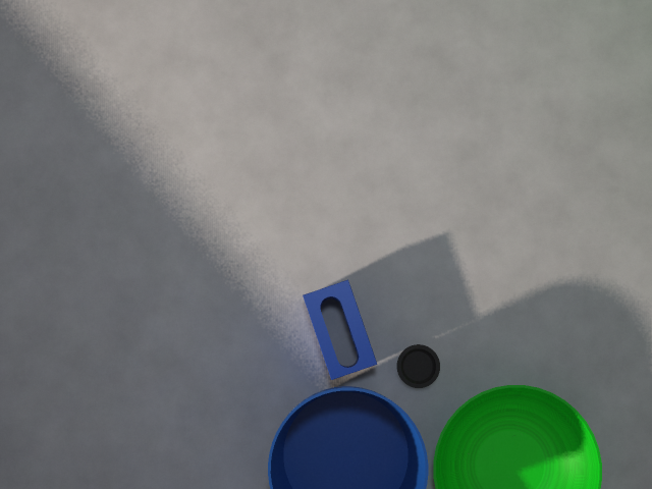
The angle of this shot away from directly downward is 6°.
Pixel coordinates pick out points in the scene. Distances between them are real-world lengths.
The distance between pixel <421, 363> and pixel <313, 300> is 15.6 centimetres.
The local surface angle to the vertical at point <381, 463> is 90°.
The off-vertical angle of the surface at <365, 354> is 90°.
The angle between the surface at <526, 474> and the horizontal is 0°.
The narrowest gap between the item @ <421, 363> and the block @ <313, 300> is 2.5 centimetres.
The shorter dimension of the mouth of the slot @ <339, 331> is 2.4 centimetres.
